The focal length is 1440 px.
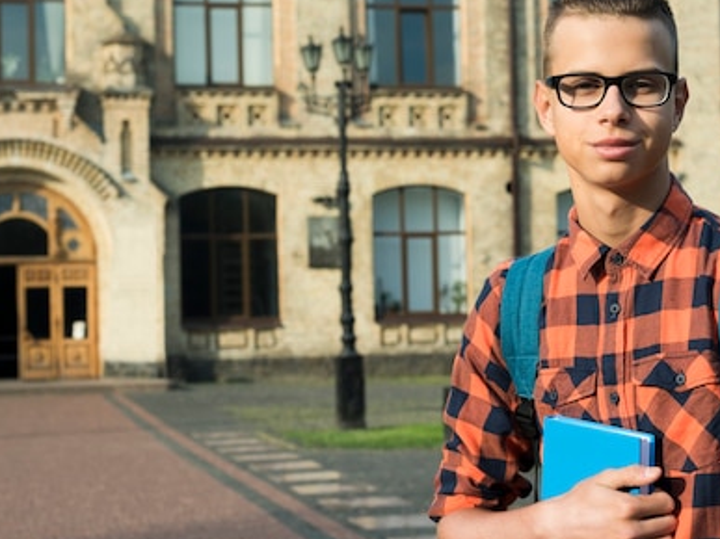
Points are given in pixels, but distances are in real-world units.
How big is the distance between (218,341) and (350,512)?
1867cm

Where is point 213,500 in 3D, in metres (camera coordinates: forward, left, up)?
(12.08, 1.23, -1.93)

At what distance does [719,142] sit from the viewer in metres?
31.4

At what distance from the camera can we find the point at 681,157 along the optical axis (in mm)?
31317

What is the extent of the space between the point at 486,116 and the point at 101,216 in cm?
845

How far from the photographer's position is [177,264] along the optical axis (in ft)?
96.3

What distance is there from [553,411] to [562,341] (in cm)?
11

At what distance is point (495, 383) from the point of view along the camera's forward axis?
2356 millimetres

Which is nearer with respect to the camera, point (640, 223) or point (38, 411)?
point (640, 223)

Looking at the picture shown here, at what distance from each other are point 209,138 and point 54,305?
4594mm

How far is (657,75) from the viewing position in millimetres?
2175

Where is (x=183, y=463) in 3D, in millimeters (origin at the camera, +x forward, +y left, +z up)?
(15024, 1833, -2018)

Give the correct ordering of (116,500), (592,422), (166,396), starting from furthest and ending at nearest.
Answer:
(166,396) → (116,500) → (592,422)

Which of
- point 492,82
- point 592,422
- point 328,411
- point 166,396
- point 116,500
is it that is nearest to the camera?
point 592,422

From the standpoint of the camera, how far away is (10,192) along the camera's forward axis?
94.3 ft

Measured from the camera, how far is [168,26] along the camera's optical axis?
97.7ft

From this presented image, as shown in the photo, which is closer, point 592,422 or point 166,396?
point 592,422

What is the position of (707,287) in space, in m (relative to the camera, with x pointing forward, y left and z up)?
(2.12, -0.51, -0.03)

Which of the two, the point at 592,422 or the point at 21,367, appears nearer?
the point at 592,422

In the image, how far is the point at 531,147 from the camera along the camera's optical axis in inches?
1224

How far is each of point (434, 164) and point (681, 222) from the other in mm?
28496

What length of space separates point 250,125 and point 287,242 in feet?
8.32

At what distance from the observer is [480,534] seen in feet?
7.34
